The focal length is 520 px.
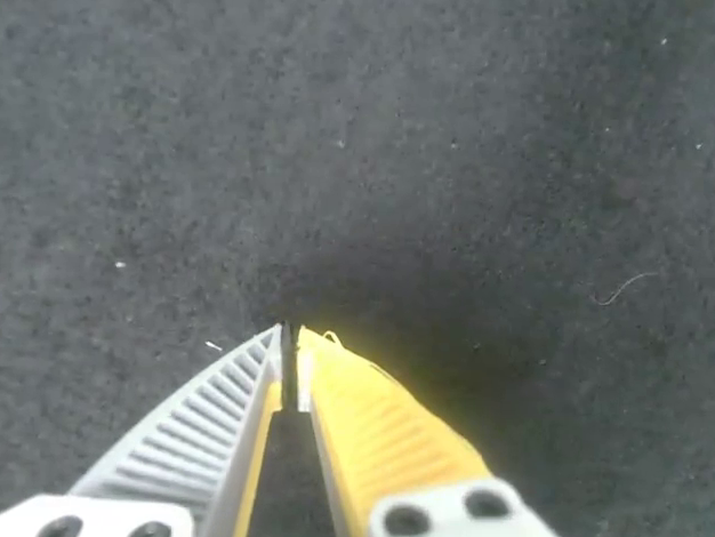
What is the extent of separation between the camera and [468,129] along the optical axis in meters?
0.14

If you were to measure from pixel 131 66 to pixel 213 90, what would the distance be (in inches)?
0.75

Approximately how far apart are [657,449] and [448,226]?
0.11 meters

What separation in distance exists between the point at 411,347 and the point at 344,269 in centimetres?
3.1

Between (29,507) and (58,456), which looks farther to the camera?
(58,456)

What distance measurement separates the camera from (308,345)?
120 millimetres

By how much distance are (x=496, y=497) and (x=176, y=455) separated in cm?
5.0

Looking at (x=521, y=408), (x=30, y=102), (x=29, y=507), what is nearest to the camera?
(x=29, y=507)

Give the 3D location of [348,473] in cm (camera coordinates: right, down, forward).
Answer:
(-0.1, 3.3, 8.4)

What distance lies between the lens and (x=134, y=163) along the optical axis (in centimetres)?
12.5

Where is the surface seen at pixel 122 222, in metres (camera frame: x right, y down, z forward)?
(-0.058, -0.011, 0.127)

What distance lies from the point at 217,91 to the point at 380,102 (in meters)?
0.04

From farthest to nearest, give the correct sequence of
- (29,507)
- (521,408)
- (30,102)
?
(521,408) → (30,102) → (29,507)

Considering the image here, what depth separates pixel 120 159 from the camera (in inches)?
4.89

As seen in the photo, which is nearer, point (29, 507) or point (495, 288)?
point (29, 507)

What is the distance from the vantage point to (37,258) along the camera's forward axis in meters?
0.12

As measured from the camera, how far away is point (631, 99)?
0.473 ft

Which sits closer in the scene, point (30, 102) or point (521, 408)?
point (30, 102)

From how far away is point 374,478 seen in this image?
0.270 feet

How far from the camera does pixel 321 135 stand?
0.13 m

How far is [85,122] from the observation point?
12.1 cm

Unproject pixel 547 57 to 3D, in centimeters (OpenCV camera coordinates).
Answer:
(5.0, -5.5, 13.8)

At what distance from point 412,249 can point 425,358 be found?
1.30 inches
